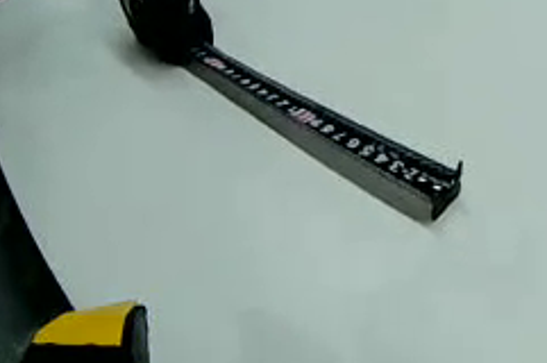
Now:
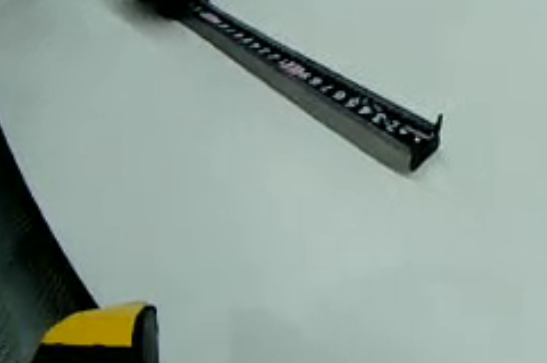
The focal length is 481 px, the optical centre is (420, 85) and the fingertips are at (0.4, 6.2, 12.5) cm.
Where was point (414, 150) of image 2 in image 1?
[434, 199]
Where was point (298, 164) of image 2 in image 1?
[314, 217]
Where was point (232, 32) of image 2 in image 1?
[238, 78]
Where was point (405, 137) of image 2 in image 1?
[424, 185]
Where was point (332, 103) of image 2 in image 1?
[346, 151]
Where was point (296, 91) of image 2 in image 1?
[308, 140]
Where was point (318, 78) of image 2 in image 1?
[331, 125]
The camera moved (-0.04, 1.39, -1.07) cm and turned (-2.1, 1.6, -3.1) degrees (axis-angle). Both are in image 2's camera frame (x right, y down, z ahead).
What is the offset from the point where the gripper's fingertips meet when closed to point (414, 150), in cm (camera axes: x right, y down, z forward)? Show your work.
In image 1: (434, 199)
Lens distortion: small
Without the rotation = (434, 199) rotated by (2.1, -1.6, 3.1) degrees = (415, 181)
Shift in y = 181 - 150 = 31 px
Pixels from centre = 181 - 85 = 96 px
Depth = (focal length · move down - pixels from centre · move ahead) / shift = (481 · 1.39 - 96 · (-1.07)) / 31 = (668.59 - (-102.72)) / 31 = 771.31 / 31 = 24.9 cm
Right of the camera = (x - centre x) · depth / focal length = (414 - 420) · 24.9 / 481 = -0.3 cm
Down from the camera = (y - centre y) · depth / focal length = (150 - 85) · 24.9 / 481 = 3.4 cm
From the fingertips = (right, down, depth) - fingertips = (-0.3, 3.4, 24.9) - (0.4, 6.2, 12.5) = (-0.7, -2.8, 12.4) cm
Is that point where the fingertips would close? no
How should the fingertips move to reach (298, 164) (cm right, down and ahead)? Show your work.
In image 1: (314, 217)
Lens distortion: too large to triangulate
Depth by eye ≈ 24.9 cm
Right of the camera ≈ -6.5 cm
Down from the camera ≈ 4.2 cm
From the fingertips = (right, down, depth) - fingertips = (-6.5, 4.2, 24.9) - (0.4, 6.2, 12.5) = (-6.9, -2.0, 12.4) cm
Is that point where the fingertips would close? no
